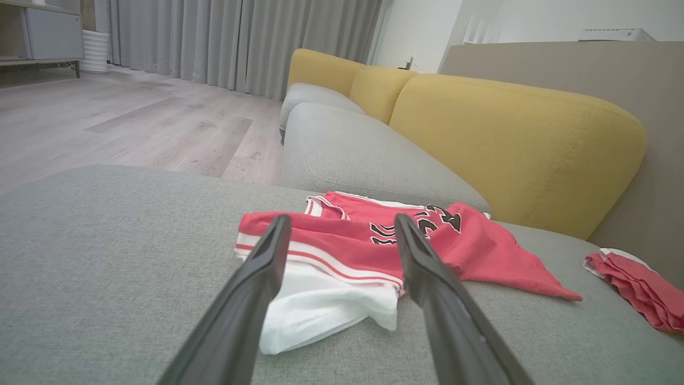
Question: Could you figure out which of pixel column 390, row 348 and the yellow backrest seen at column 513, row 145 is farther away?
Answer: I'd go with the yellow backrest seen at column 513, row 145.

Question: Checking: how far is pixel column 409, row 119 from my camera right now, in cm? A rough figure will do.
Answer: I'd say 141 centimeters.

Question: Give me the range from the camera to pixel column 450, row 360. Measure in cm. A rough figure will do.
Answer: Looks like 6 centimeters.

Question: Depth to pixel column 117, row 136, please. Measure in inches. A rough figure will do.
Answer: The depth is 50 inches.

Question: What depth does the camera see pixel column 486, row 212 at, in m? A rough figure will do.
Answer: Roughly 0.72 meters.

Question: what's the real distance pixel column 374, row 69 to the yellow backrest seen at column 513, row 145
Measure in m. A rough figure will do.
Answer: My estimate is 1.66 meters.

